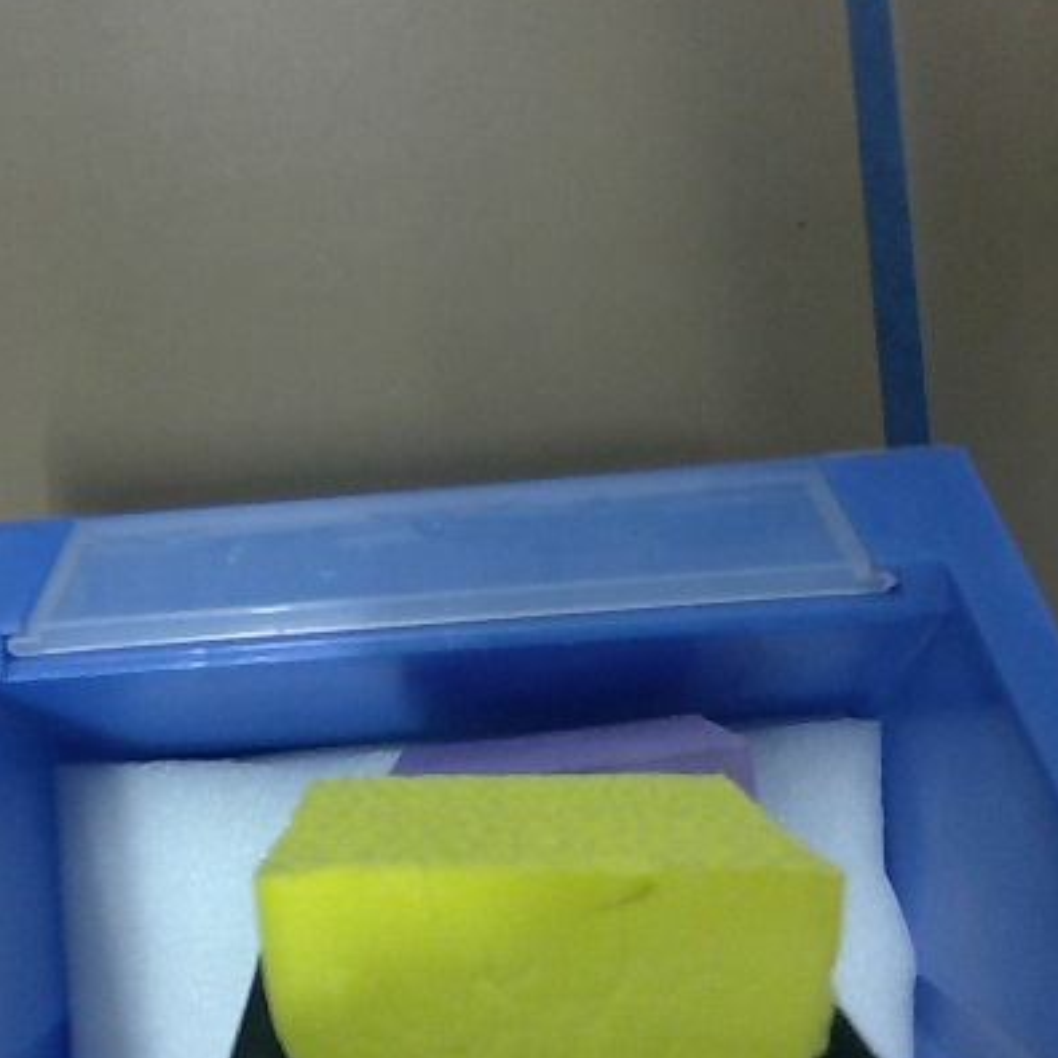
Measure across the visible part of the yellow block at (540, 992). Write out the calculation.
Actual size ≈ 5.9 cm
Edge pixels: (269, 992), (828, 992)
Size in the image = 828 - 269 = 559 px
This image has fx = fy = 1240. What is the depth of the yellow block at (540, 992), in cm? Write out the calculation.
Depth = focal length · actual size / size in the image = 1240 · 5.9 / 559 = 13.1 cm
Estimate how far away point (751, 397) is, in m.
0.280
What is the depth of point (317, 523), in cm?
23.7
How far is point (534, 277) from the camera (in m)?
0.283
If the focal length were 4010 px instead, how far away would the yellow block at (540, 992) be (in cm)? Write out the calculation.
Depth = focal length · actual size / size in the image = 4010 · 5.9 / 559 = 42.3 cm
